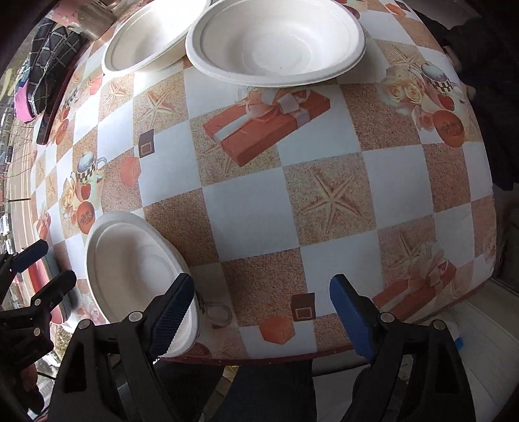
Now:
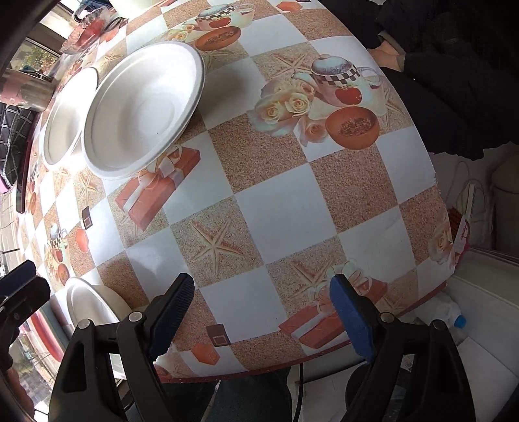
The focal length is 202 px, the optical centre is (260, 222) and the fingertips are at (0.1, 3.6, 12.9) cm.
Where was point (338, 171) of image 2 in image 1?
[439, 160]
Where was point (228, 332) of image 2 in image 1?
[317, 303]
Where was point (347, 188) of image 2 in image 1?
[444, 176]
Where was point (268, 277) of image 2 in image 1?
[377, 242]
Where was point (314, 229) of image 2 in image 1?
[420, 202]
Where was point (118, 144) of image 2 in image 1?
[227, 62]
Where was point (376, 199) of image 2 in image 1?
[459, 191]
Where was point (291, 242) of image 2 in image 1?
[402, 210]
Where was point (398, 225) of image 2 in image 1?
[469, 219]
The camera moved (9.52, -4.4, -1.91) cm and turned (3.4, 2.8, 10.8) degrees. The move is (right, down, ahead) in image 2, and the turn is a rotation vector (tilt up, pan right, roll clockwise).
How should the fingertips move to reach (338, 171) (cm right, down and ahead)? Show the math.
Same point in image 1: (439, 160)
Lens distortion: too large to triangulate
Estimated depth ≈ 17.4 cm
Right of the camera ≈ 7.3 cm
Down from the camera ≈ -4.8 cm
Offset = (right, down, depth) - fingertips = (7.3, -4.8, 17.4) - (0.1, 3.6, 12.9) = (7.2, -8.4, 4.5) cm
Between the fingers? no
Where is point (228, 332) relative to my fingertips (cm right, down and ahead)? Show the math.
Same point in image 1: (317, 303)
Lens distortion: too large to triangulate
Estimated depth ≈ 19.7 cm
Right of the camera ≈ -3.5 cm
Down from the camera ≈ 12.1 cm
Offset = (right, down, depth) - fingertips = (-3.5, 12.1, 19.7) - (0.1, 3.6, 12.9) = (-3.6, 8.5, 6.8) cm
Between the fingers? no
